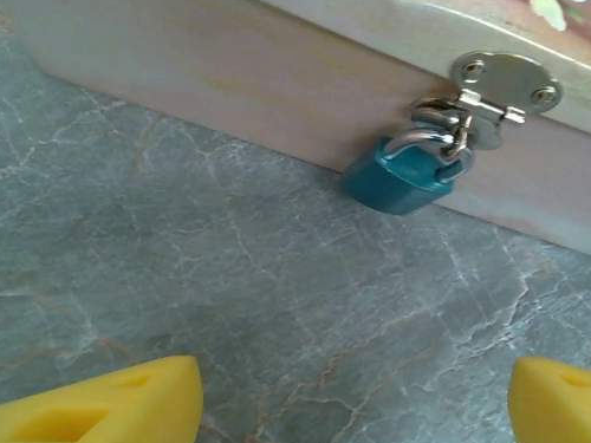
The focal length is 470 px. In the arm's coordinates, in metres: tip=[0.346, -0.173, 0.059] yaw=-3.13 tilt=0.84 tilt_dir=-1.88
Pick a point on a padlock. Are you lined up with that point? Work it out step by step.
Padlock: pixel (400, 178)
Spot straight below the gripper: (304, 375)
Error right in the picture ~ 0.017 m
Error up in the picture ~ 0.049 m
Picture right, in the arm's axes = (cos(yaw), sin(yaw)) = (cos(-3.13), sin(-3.13)) = (-1.000, -0.012)
Picture up, in the arm's axes = (-sin(yaw), cos(yaw)) = (0.012, -1.000)
Move = error right * picture right + error up * picture up = 0.017 * (-1.000, -0.012) + 0.049 * (0.012, -1.000) = (-0.016, -0.049) m
New position = tip + move = (0.346, -0.173) + (-0.016, -0.049) = (0.330, -0.222) m
Length of the move = sqrt((-0.016)**2 + (-0.049)**2) = 0.052 m
Lined up (within 0.02 m)? 0.052 >= 0.02, so no
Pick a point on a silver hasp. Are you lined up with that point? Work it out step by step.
Silver hasp: pixel (505, 88)
Spot straight below the gripper: (304, 375)
Error right in the picture ~ 0.023 m
Error up in the picture ~ 0.054 m
Picture right, in the arm's axes = (cos(yaw), sin(yaw)) = (cos(-3.13), sin(-3.13)) = (-1.000, -0.012)
Picture up, in the arm's axes = (-sin(yaw), cos(yaw)) = (0.012, -1.000)
Move = error right * picture right + error up * picture up = 0.023 * (-1.000, -0.012) + 0.054 * (0.012, -1.000) = (-0.022, -0.054) m
New position = tip + move = (0.346, -0.173) + (-0.022, -0.054) = (0.324, -0.227) m
Length of the move = sqrt((-0.022)**2 + (-0.054)**2) = 0.058 m
Lined up (within 0.02 m)? 0.058 >= 0.02, so no
